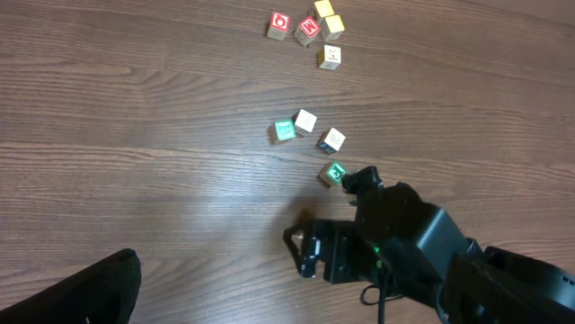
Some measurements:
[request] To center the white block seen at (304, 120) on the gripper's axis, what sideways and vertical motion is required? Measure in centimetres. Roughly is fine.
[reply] Right by 2 cm; down by 7 cm
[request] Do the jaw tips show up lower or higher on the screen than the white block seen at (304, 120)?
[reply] Lower
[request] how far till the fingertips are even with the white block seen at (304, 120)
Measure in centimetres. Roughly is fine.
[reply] Roughly 39 cm
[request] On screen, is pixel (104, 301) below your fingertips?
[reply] Yes
